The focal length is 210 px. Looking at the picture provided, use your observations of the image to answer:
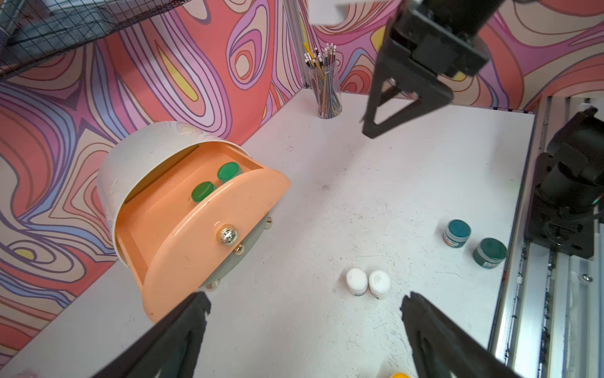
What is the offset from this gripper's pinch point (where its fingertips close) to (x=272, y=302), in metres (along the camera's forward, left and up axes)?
(0.282, 0.055, -0.146)

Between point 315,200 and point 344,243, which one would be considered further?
point 315,200

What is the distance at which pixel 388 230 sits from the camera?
40.7cm

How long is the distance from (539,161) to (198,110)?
80.6 centimetres

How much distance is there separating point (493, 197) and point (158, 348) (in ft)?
1.695

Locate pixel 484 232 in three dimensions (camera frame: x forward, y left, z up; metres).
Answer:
(0.360, -0.308, -0.076)

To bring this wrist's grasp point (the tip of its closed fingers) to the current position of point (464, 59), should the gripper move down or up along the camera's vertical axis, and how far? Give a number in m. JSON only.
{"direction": "up", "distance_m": 0.136}

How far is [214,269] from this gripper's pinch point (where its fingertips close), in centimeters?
18.4

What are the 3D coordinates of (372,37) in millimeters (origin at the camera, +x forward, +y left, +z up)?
(674, -221, 440)

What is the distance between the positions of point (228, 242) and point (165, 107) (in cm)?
50.1

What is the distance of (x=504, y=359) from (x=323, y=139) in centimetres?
53.0

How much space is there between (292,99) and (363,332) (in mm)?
755

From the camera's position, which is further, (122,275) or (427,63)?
(122,275)

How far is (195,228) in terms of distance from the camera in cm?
21.1

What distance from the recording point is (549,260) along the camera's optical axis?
315 millimetres

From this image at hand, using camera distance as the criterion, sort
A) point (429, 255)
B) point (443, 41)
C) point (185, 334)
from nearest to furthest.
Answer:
point (185, 334)
point (443, 41)
point (429, 255)

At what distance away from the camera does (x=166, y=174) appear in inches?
13.06

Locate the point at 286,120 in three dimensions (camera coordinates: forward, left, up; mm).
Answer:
(751, 61, 215)

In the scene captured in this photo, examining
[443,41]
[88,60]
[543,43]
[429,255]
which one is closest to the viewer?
[443,41]

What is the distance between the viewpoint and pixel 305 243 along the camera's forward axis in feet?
1.423

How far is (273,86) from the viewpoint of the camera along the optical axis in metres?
0.815

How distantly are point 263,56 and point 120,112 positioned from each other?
466mm

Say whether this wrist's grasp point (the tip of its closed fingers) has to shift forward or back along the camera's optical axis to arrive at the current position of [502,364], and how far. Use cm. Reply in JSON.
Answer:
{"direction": "back", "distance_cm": 3.6}

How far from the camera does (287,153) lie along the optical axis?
63.1 centimetres

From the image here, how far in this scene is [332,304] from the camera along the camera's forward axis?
13.81 inches

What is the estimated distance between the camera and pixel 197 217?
21.0cm

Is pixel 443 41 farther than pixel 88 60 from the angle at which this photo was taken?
No
